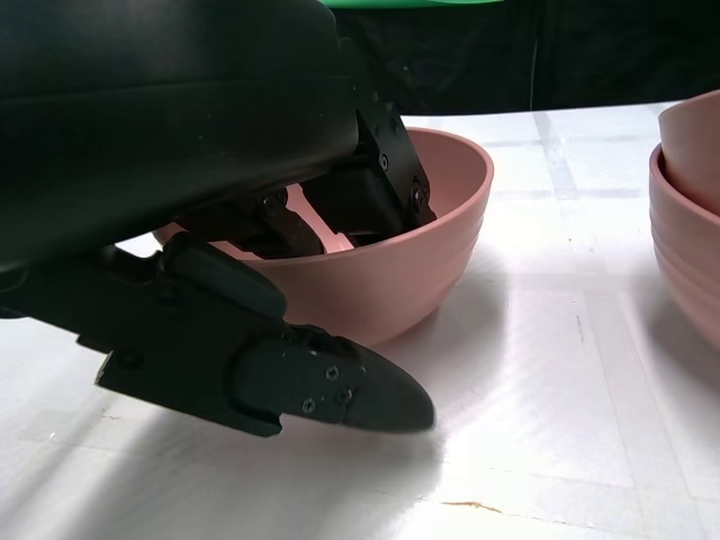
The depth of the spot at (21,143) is 50 millimetres.
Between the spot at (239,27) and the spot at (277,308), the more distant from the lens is the spot at (277,308).
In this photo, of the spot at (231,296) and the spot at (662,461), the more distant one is the spot at (662,461).
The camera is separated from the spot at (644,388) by 139 millimetres.
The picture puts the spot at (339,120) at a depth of 88 millimetres.
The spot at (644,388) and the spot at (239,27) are 148 millimetres apart.
